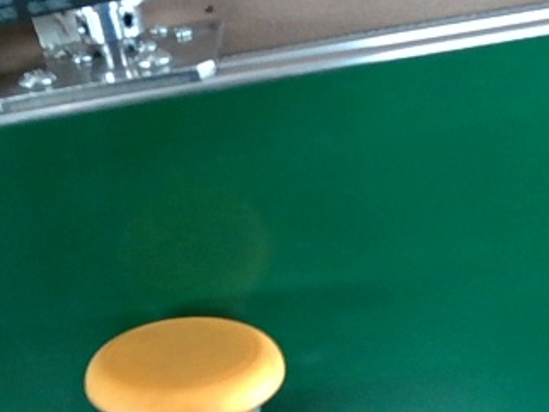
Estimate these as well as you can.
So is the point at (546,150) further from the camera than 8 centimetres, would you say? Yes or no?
Yes.
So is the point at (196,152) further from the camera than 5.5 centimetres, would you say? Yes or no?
Yes.
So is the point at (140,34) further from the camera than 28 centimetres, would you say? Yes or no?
No.
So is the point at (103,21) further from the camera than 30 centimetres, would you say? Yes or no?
No.
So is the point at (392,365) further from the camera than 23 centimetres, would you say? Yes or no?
No.
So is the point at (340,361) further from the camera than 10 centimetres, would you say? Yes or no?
Yes.
